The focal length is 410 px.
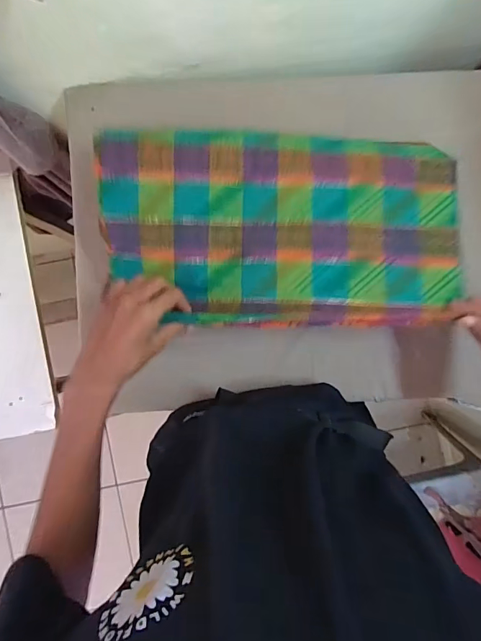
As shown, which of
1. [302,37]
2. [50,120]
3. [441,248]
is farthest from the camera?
[50,120]

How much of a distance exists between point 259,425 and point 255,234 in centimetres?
23.0

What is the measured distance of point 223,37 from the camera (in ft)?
1.847

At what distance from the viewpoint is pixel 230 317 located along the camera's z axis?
493 mm

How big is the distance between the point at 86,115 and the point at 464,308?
0.563 m

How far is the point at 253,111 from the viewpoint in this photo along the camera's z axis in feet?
2.202

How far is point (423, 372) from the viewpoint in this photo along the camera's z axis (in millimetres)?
590

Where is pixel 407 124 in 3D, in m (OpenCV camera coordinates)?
(0.256, -0.300, 0.632)

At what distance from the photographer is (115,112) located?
61.0 cm

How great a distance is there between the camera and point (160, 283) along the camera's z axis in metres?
0.471

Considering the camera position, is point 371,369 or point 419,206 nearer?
point 419,206

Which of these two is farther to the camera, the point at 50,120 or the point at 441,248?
the point at 50,120

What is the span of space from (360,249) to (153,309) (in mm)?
254

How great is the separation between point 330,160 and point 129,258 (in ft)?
0.909

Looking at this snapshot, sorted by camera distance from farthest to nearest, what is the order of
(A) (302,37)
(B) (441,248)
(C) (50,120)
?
(C) (50,120), (A) (302,37), (B) (441,248)

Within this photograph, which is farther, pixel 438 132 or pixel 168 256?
pixel 438 132

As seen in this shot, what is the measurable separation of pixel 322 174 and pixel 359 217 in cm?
7.0

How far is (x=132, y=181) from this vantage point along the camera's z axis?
49.3 centimetres

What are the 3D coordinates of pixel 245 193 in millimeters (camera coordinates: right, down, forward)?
(7, -156, 507)

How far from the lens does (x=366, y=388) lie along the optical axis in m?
0.587

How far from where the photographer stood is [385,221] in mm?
497

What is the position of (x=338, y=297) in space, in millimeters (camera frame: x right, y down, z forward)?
(116, -28, 488)

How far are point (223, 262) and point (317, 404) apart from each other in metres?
0.215
